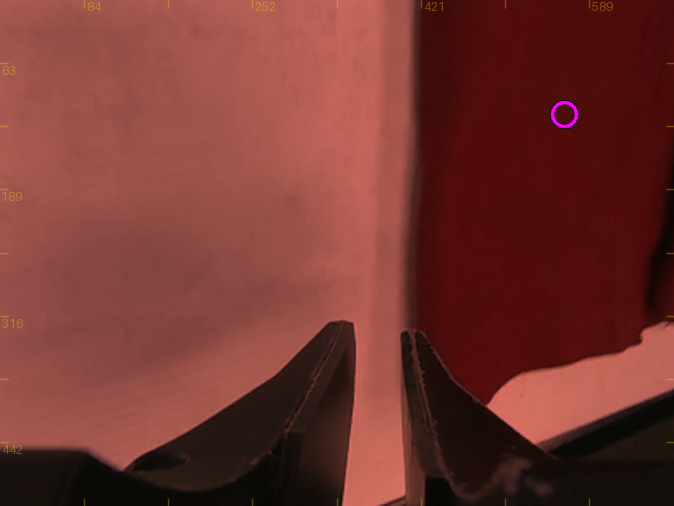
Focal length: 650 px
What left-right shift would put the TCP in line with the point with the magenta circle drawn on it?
Right by 0.057 metres.

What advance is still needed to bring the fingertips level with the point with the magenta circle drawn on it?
Roughly 0.088 metres.

